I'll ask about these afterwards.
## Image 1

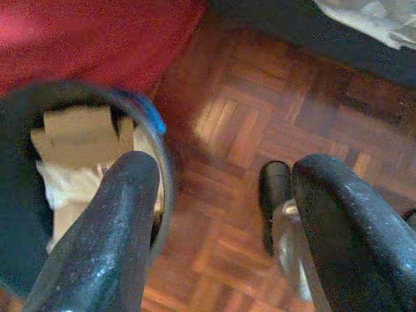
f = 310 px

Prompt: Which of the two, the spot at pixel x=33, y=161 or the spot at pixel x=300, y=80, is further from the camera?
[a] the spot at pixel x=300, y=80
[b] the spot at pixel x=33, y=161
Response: a

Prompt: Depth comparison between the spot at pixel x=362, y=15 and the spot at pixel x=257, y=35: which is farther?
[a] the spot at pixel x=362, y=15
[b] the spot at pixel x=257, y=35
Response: b

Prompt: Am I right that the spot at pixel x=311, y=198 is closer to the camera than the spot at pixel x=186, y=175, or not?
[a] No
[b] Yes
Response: b

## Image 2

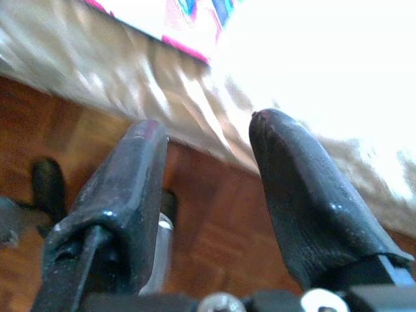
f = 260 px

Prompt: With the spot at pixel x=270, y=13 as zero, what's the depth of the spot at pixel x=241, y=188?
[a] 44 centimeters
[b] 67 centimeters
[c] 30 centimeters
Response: a

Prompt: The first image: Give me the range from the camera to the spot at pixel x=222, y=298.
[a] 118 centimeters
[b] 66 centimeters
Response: b

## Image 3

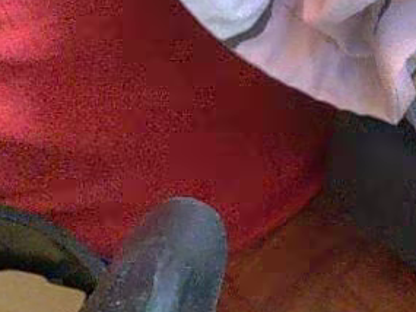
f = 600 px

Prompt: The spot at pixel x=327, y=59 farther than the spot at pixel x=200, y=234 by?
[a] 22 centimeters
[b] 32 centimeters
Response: b

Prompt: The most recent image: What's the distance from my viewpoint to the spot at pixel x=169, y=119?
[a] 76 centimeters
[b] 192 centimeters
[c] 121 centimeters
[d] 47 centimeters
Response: d

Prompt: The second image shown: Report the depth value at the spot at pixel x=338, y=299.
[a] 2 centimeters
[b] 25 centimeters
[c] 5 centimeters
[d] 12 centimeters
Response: c

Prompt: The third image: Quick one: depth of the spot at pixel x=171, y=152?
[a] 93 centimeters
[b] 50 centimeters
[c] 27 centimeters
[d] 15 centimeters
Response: b

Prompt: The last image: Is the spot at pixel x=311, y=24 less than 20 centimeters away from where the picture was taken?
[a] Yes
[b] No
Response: b

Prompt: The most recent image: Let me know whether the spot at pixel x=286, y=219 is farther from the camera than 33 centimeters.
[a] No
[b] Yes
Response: b

